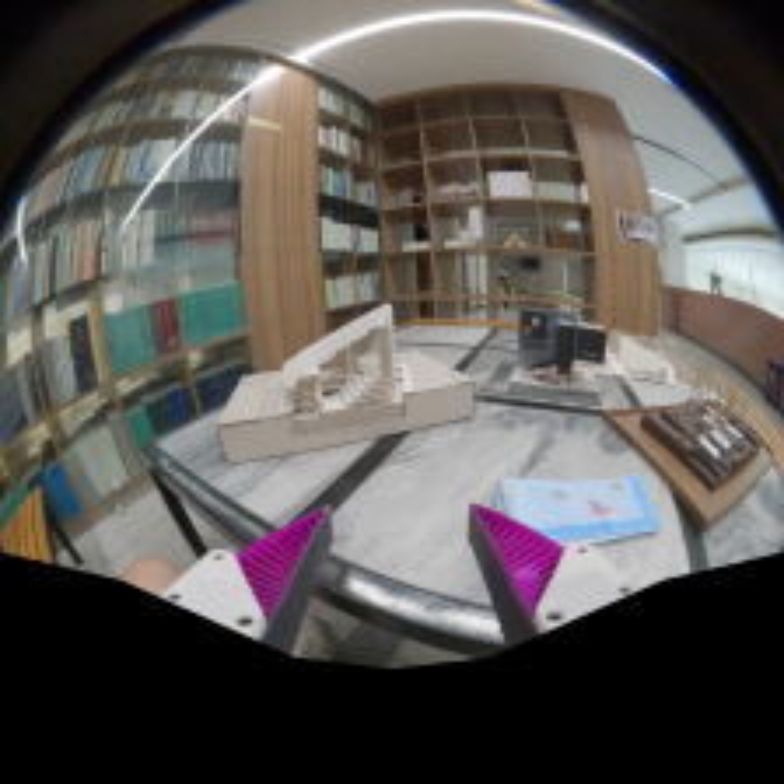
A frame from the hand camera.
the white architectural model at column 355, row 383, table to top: 21.8 cm
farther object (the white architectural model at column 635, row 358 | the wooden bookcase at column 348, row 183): The wooden bookcase
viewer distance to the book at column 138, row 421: 108.4 cm
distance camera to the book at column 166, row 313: 116.9 cm
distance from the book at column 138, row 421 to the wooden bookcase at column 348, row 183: 258.2 cm
